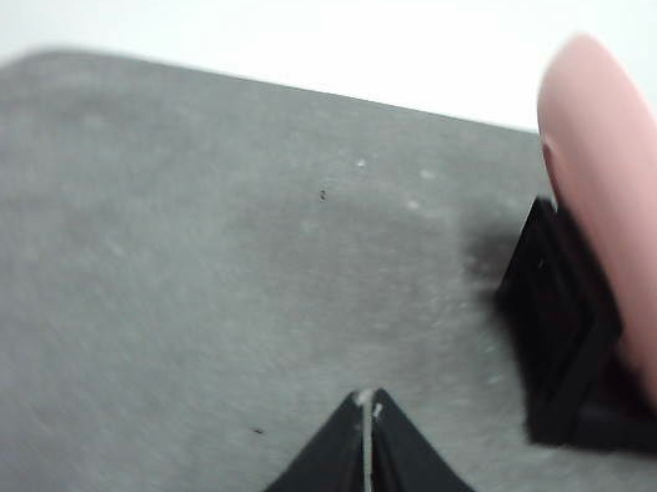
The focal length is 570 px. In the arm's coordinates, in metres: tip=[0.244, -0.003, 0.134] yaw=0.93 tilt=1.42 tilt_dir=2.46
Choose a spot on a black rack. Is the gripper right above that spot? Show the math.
Black rack: at (565, 329)
Where the gripper would land: below the image
Error right in the image ≈ 0.110 m
Error up in the image ≈ 0.134 m
Image right, in the arm's axes = (cos(yaw), sin(yaw)) = (cos(0.93), sin(0.93)) = (0.598, 0.802)
Image up, in the arm's axes = (-sin(yaw), cos(yaw)) = (-0.802, 0.598)
Move = error right · image right + error up · image up = 0.110 · (0.598, 0.802) + 0.134 · (-0.802, 0.598) = (-0.042, 0.168) m
New position = tip + move = (0.244, -0.003) + (-0.042, 0.168) = (0.202, 0.165) m
Distance to move = √((-0.042)² + 0.168²) = 0.173 m
Lined up (within 0.02 m)? 0.173 ≥ 0.02, so no
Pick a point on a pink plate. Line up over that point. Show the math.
Pink plate: at (640, 235)
Where the gripper would land: below the image
Error right in the image ≈ 0.101 m
Error up in the image ≈ 0.102 m
Image right, in the arm's axes = (cos(yaw), sin(yaw)) = (cos(0.93), sin(0.93)) = (0.598, 0.802)
Image up, in the arm's axes = (-sin(yaw), cos(yaw)) = (-0.802, 0.598)
Move = error right · image right + error up · image up = 0.101 · (0.598, 0.802) + 0.102 · (-0.802, 0.598) = (-0.021, 0.142) m
New position = tip + move = (0.244, -0.003) + (-0.021, 0.142) = (0.223, 0.139) m
Distance to move = √((-0.021)² + 0.142²) = 0.144 m
Lined up already (within 0.02 m)? 0.144 ≥ 0.02, so no
